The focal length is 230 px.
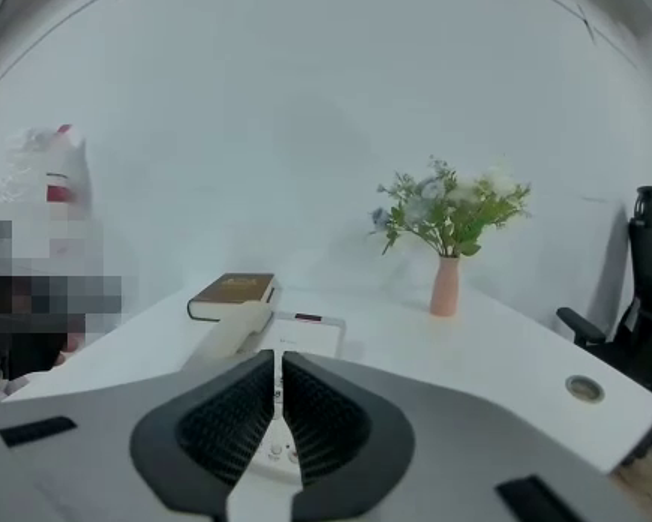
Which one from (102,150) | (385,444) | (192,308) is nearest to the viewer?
(385,444)

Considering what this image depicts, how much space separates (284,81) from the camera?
53.1cm

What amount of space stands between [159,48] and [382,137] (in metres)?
0.82

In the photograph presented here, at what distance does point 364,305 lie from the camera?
575 millimetres

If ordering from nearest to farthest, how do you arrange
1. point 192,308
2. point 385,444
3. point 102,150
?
point 385,444 < point 192,308 < point 102,150

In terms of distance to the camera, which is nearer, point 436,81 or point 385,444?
point 385,444

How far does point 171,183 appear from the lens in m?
0.56

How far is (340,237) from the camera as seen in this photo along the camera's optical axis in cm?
64.1

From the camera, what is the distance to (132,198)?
0.55 meters

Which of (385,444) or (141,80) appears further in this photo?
(141,80)

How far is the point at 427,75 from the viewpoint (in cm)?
56.1

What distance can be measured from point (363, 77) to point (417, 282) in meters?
0.62

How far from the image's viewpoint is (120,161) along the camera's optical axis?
0.52 meters

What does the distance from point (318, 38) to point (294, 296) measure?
0.77 metres

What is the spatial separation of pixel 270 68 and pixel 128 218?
26.36 inches

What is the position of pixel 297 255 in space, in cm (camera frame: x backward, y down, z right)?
(-64.1, -1.5, -8.0)

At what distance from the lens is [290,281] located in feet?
2.15

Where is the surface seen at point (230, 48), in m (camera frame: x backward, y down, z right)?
(-0.486, -0.659, -0.260)

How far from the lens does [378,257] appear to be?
66.2 centimetres

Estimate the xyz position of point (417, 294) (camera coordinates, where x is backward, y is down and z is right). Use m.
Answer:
(-0.648, 0.096, 0.261)

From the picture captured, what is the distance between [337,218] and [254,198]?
0.24 m

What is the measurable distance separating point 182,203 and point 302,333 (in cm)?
55.3
